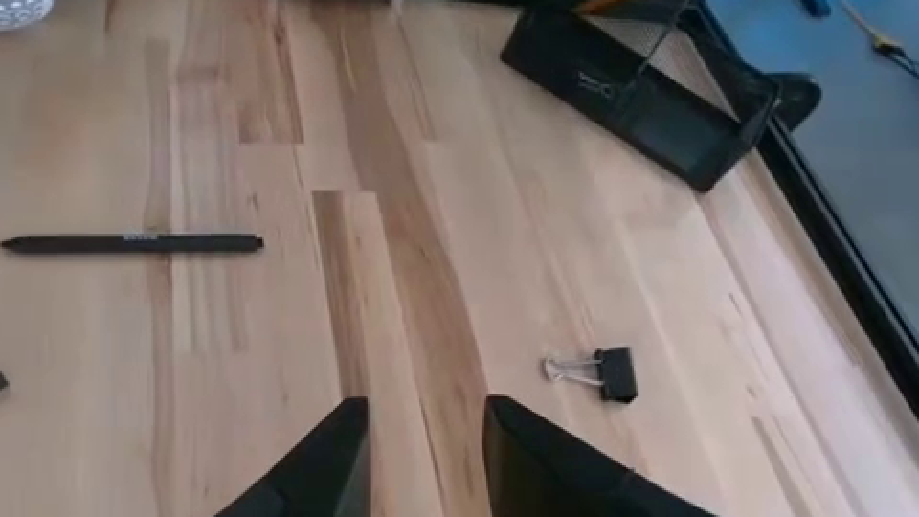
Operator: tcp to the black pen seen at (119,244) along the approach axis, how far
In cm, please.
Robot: 24.1
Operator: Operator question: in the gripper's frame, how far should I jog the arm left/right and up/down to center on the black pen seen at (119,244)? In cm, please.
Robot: 15.3 to the left and 3.0 down
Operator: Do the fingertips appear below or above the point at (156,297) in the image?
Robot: below
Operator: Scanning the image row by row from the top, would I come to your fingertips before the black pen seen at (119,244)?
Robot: no
